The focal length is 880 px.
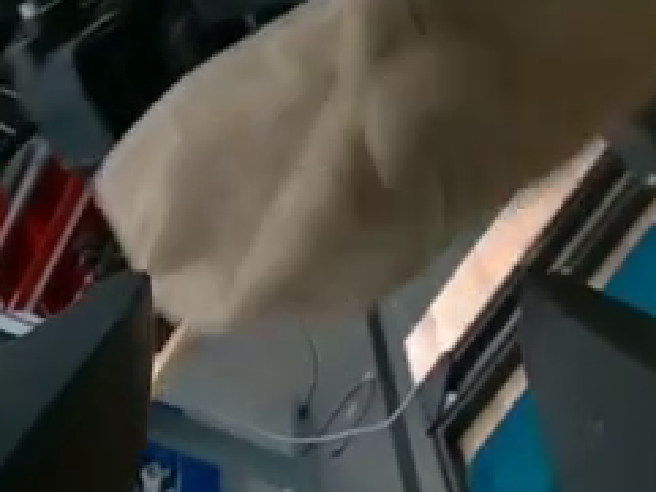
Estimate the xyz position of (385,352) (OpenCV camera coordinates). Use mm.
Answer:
(192, 368, 3191)

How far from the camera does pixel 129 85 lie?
0.993 ft

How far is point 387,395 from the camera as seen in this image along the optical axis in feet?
9.991

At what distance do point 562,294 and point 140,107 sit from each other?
23.4cm

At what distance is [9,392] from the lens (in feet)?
0.237

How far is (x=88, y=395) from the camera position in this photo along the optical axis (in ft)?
0.255

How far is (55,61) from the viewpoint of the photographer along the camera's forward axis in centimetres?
29.2

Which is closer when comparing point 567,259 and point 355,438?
point 567,259

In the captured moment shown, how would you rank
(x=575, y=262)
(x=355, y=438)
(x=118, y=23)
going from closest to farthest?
1. (x=118, y=23)
2. (x=575, y=262)
3. (x=355, y=438)

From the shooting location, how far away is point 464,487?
82.6cm

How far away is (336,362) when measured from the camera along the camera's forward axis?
11.476 feet

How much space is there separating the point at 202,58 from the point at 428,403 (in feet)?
2.170

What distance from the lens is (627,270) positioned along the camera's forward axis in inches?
26.31

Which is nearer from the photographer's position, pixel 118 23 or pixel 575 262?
pixel 118 23

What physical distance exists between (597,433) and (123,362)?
0.047m

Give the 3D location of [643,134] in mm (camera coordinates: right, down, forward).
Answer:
(256, -93, 735)

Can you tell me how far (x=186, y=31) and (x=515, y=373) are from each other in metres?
0.598

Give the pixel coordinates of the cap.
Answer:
[477, 20]
